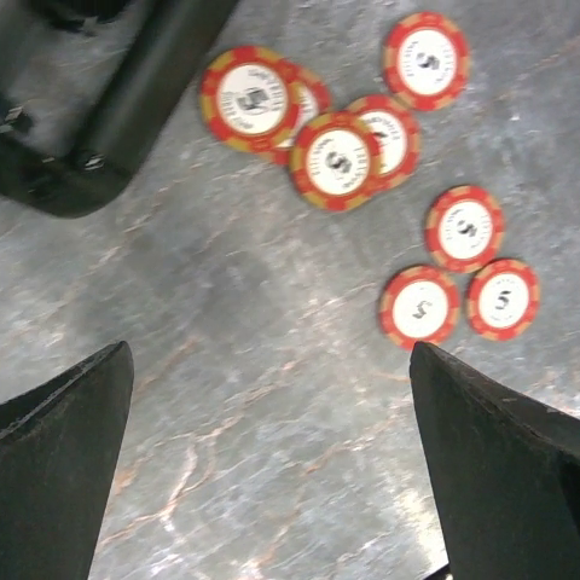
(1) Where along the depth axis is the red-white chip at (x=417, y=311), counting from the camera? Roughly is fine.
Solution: 24 centimeters.
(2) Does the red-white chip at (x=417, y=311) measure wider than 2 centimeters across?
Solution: Yes.
